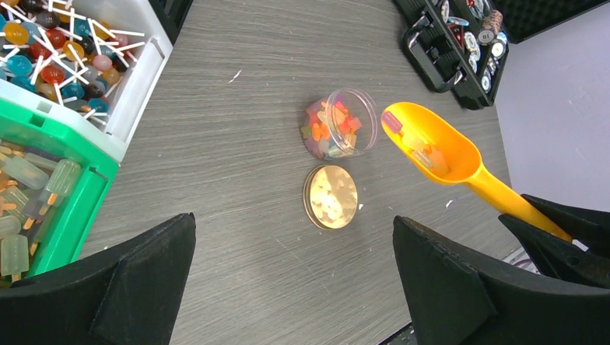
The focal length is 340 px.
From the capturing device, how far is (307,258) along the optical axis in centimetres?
40.7

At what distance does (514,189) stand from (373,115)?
22.55 inches

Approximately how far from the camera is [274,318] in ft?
1.209

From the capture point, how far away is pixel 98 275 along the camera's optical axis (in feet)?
0.253

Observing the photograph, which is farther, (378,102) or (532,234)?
(378,102)

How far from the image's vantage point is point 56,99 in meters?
0.250

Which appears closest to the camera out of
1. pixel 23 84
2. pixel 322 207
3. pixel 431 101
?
pixel 23 84

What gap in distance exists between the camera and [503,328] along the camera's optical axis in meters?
0.069

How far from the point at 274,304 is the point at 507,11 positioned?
0.756m

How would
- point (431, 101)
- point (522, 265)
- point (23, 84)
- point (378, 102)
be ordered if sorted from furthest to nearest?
1. point (522, 265)
2. point (431, 101)
3. point (378, 102)
4. point (23, 84)

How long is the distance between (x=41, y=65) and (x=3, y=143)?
0.205ft

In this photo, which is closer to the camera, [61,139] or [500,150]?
[61,139]

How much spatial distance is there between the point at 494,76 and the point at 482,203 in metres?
0.264

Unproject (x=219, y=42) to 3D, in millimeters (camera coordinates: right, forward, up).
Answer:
(-95, 376, 146)

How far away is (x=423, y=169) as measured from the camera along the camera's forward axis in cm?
37.3

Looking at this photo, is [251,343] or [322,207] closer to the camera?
[251,343]

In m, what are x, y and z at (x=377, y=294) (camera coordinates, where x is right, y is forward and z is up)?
(0.103, 0.472, -0.173)

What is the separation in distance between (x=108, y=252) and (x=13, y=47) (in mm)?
229

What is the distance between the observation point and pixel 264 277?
1.209 feet

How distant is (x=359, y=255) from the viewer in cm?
46.0

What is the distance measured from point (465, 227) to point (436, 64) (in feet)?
1.016

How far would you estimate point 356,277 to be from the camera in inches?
17.79

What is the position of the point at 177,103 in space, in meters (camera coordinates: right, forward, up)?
(-0.129, 0.336, 0.069)
